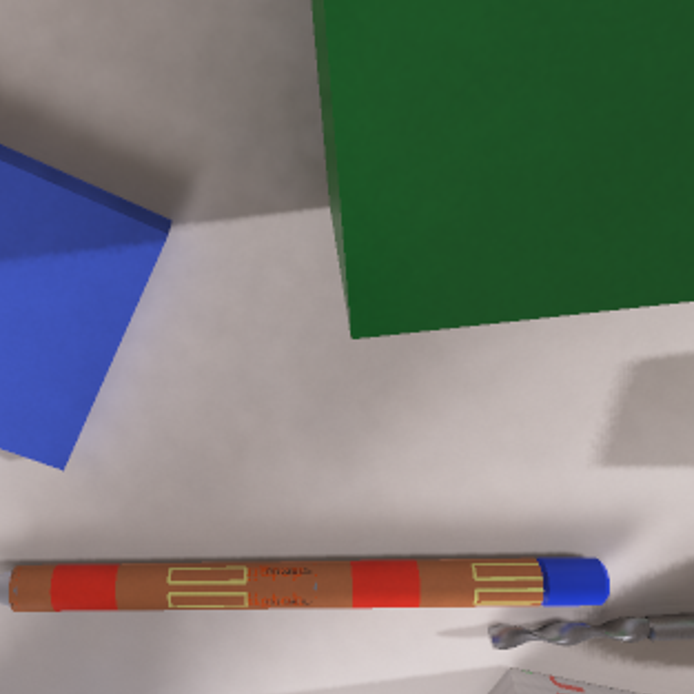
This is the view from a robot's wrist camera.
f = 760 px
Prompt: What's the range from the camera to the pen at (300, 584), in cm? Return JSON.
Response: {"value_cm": 13.8}

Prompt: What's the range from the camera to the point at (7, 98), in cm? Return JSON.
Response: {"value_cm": 9.5}

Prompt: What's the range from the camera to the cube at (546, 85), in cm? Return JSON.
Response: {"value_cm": 6.6}

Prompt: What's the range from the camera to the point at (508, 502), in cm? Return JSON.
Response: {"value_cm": 14.0}

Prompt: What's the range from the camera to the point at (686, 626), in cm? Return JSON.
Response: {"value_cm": 15.6}

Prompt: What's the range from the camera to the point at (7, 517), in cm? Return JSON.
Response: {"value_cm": 13.3}

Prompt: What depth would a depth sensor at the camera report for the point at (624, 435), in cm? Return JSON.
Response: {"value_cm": 13.3}

